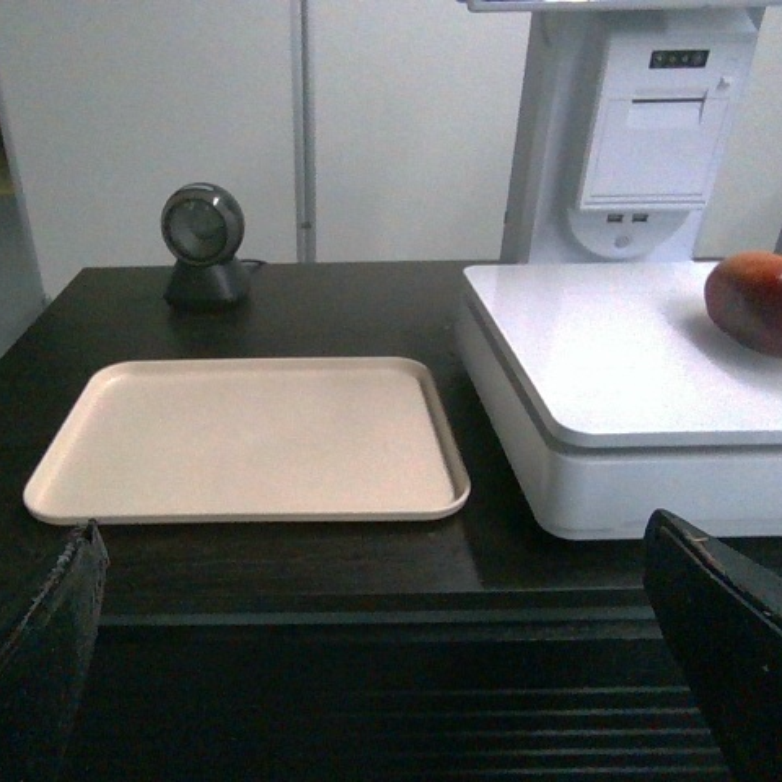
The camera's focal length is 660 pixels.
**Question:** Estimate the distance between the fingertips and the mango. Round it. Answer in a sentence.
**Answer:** Measured at the fingertips, my distance to the mango is 0.41 m.

